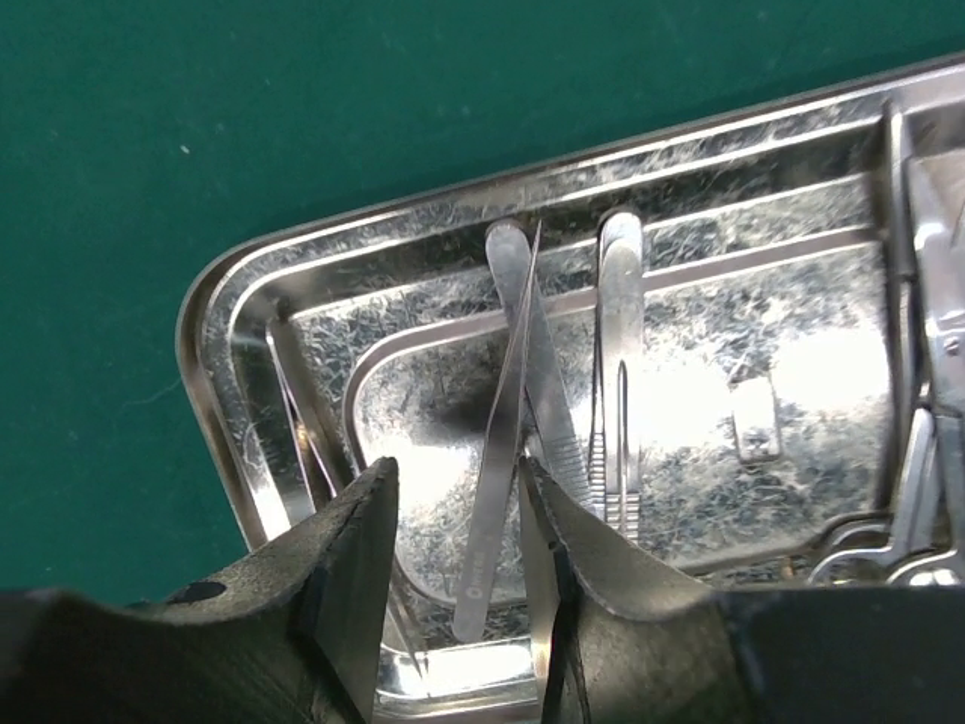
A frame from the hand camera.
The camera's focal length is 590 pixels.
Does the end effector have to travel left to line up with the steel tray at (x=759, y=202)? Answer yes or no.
no
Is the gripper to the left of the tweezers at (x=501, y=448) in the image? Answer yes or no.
yes
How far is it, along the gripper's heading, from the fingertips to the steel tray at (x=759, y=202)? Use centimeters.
5.0
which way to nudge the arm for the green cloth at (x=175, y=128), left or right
left
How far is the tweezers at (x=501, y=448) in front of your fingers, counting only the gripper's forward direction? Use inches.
0.6
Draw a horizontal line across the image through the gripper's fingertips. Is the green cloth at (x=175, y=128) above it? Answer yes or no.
yes
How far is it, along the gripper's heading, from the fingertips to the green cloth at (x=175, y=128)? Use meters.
0.070
